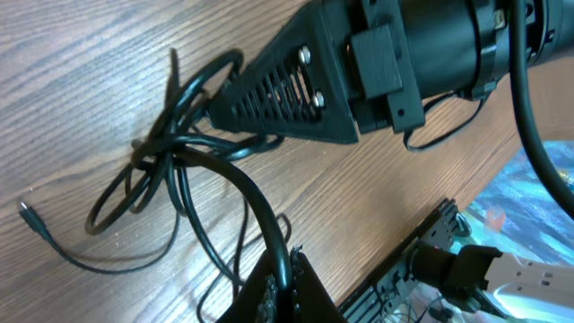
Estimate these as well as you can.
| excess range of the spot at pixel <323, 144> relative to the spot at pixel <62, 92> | 0.153 metres |
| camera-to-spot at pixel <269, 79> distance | 0.149 metres |
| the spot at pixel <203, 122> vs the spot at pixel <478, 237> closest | the spot at pixel <203, 122> |
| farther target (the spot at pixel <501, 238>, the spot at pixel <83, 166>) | the spot at pixel <501, 238> |
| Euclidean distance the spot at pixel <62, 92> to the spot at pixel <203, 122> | 0.139 metres |
